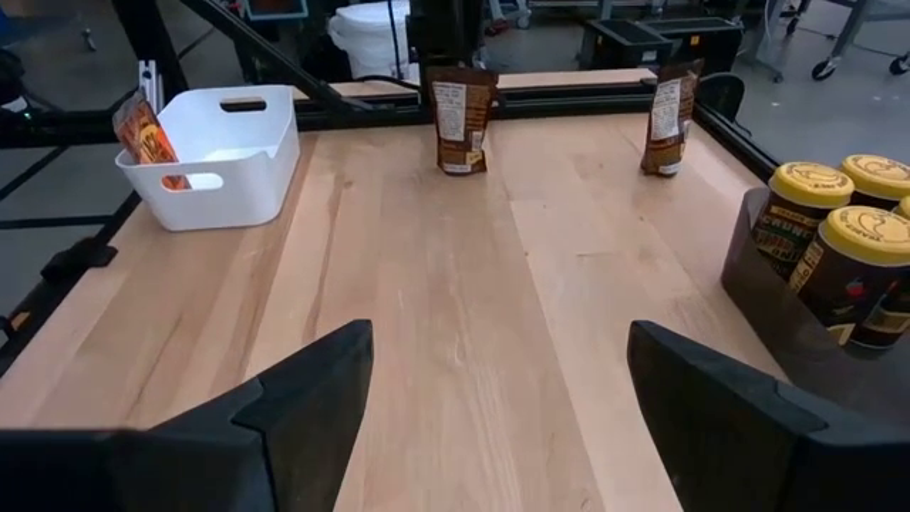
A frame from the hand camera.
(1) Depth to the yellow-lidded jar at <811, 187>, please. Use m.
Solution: about 0.316 meters
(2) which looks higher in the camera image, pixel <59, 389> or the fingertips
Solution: the fingertips
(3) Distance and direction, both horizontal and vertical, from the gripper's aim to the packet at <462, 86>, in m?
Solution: 0.006 meters to the left; 0.054 meters up
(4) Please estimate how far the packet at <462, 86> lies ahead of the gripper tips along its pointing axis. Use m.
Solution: about 0.425 meters
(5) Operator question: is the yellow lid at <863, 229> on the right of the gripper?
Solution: yep
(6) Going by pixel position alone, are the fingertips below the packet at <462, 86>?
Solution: yep
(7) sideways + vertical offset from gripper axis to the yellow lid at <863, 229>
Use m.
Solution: 0.238 meters to the right; 0.027 meters down
